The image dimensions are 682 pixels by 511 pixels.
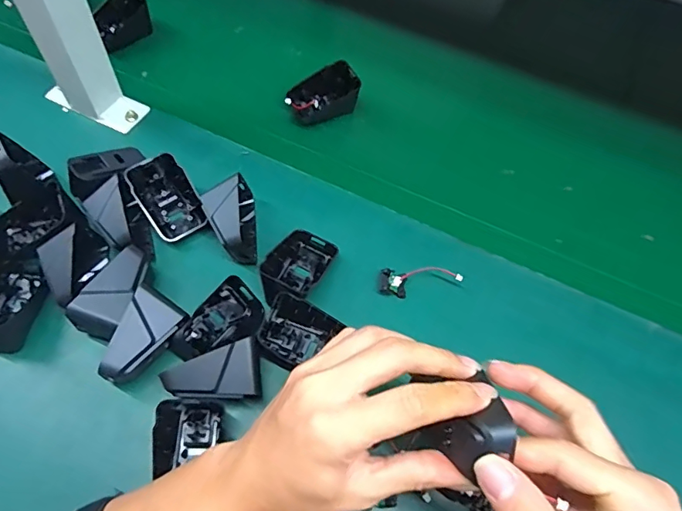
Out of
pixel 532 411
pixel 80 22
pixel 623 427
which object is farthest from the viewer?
pixel 80 22

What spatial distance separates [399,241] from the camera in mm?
433

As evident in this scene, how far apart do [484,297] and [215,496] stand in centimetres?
25.5

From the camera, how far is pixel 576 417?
264mm

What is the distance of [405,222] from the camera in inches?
17.42

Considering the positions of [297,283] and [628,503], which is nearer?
[628,503]

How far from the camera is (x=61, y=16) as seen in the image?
401mm

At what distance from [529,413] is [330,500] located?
0.434 ft

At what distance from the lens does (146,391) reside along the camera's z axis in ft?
1.19

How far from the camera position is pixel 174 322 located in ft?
1.15

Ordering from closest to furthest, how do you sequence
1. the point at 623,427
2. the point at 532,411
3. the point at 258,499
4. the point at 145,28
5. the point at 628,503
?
the point at 628,503, the point at 258,499, the point at 532,411, the point at 623,427, the point at 145,28

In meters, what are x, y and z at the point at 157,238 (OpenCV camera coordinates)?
(-0.160, -0.015, 0.413)

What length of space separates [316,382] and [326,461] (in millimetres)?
37

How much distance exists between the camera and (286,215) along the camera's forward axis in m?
0.44

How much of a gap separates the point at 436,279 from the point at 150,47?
1.420 ft

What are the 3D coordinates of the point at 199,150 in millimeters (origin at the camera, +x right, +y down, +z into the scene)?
(-144, -107, 483)

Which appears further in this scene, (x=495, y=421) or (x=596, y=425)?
(x=596, y=425)

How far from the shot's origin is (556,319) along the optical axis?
396 mm

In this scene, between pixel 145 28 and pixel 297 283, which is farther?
pixel 145 28

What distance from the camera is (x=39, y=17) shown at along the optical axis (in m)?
0.40

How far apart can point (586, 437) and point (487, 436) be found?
0.07 meters

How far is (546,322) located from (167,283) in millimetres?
314

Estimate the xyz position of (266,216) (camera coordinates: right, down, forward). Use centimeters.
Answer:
(-6.9, -3.6, 44.0)
